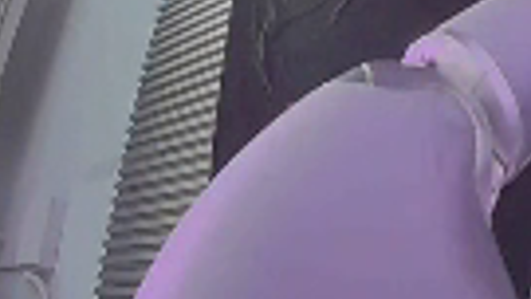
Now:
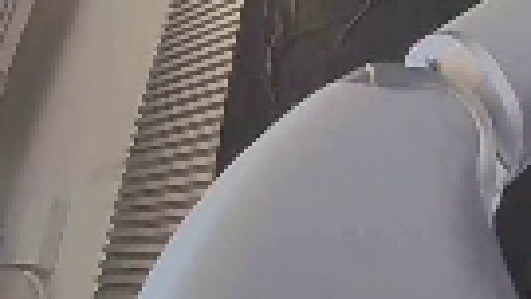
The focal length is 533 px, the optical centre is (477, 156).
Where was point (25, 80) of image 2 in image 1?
[20, 82]
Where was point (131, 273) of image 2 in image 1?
[131, 269]
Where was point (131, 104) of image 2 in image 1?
[126, 99]
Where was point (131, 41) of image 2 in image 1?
[124, 36]
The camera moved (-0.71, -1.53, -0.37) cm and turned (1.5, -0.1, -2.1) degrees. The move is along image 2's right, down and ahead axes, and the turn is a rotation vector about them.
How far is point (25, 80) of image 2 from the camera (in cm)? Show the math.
Match in image 1: (20, 82)
Lens distortion: too large to triangulate
Depth by eye ≈ 174.0 cm
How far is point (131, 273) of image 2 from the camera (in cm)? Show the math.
Match in image 1: (131, 269)
Lens distortion: too large to triangulate
Depth by eye ≈ 133.6 cm
